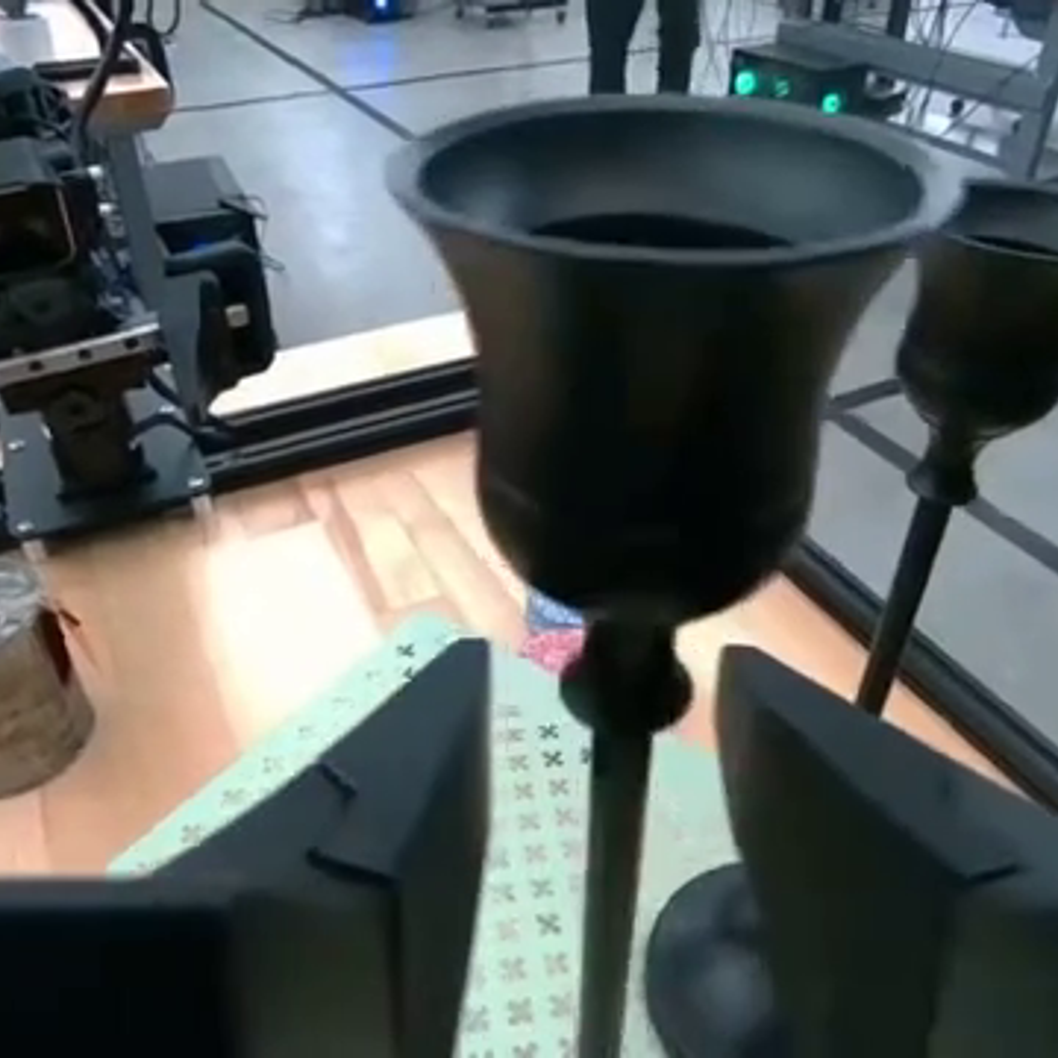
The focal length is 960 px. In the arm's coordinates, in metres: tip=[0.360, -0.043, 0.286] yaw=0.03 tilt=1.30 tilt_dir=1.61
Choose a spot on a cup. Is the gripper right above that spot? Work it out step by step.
Cup: pixel (659, 324)
Spot straight below the gripper: below the image
Error right in the image: about 0.002 m
Error up in the image: about -0.012 m (measured in the arm's xy plane; from this camera angle, the point appears above the landing spot)
Image right, in the arm's axes = (cos(yaw), sin(yaw)) = (cos(0.03), sin(0.03)) = (1.000, 0.030)
Image up, in the arm's axes = (-sin(yaw), cos(yaw)) = (-0.030, 1.000)
Move = error right * image right + error up * image up = 0.002 * (1.000, 0.030) + (-0.012) * (-0.030, 1.000) = (0.002, -0.012) m
Goal = tip + move = (0.360, -0.043) + (0.002, -0.012) = (0.362, -0.055) m
Distance to move = sqrt(0.002^2 + (-0.012)^2) = 0.012 m
Lined up (within 0.02 m)? 0.012 < 0.02, so yes
